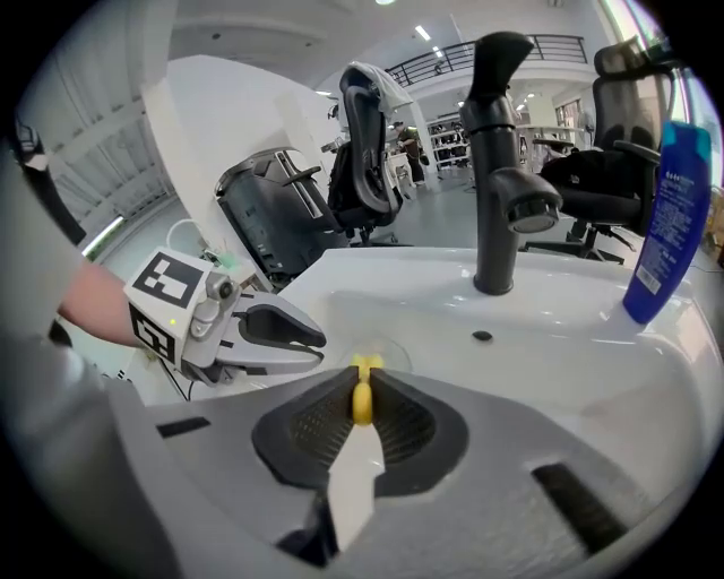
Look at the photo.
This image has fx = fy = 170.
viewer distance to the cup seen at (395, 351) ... 20.7 centimeters
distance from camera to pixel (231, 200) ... 104.1 centimeters
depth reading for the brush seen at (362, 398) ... 9.1 centimeters
